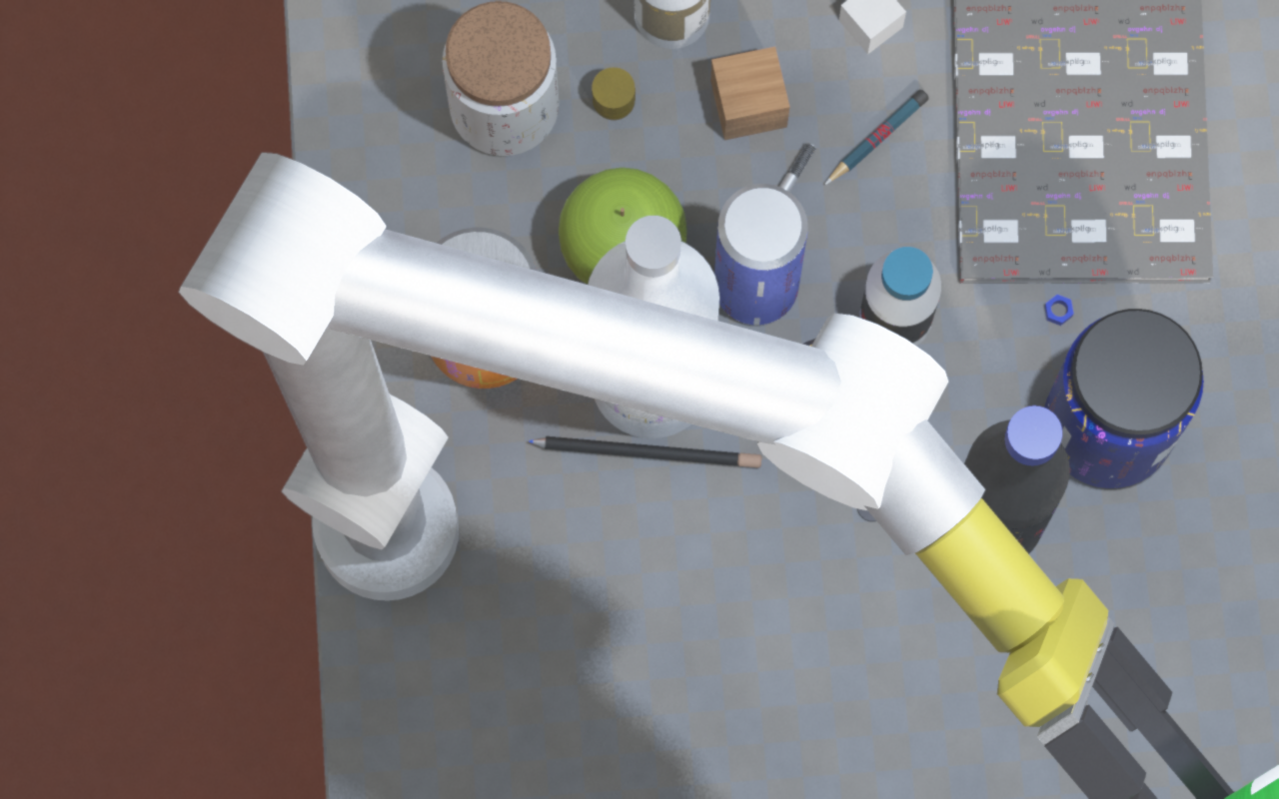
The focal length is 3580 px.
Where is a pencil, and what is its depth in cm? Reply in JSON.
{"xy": [879, 134], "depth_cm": 225.3}
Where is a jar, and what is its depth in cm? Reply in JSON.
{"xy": [501, 78], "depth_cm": 215.7}
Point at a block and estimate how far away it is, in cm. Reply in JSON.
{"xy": [749, 93], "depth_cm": 222.6}
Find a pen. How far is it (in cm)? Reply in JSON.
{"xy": [648, 451], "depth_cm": 220.4}
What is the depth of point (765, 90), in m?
2.226
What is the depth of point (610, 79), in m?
2.245
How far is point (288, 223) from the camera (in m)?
1.599
